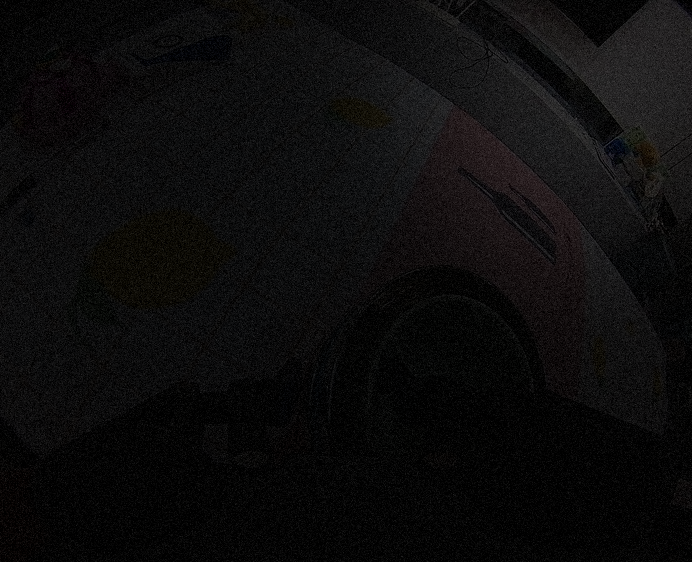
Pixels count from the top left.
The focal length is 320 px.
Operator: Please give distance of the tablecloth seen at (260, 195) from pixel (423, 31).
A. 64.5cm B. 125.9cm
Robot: B
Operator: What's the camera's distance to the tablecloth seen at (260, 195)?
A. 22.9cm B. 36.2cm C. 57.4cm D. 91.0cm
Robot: A
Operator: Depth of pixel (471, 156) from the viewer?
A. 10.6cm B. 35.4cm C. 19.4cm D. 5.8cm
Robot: B
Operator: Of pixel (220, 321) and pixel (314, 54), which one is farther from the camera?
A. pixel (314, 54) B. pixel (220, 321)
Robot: A
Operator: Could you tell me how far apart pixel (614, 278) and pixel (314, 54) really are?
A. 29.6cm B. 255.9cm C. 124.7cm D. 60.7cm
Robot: D
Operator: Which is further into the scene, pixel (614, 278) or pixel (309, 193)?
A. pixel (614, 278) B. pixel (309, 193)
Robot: A
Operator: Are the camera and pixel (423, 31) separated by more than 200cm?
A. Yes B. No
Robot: B
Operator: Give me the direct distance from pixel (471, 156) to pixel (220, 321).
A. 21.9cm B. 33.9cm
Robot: B
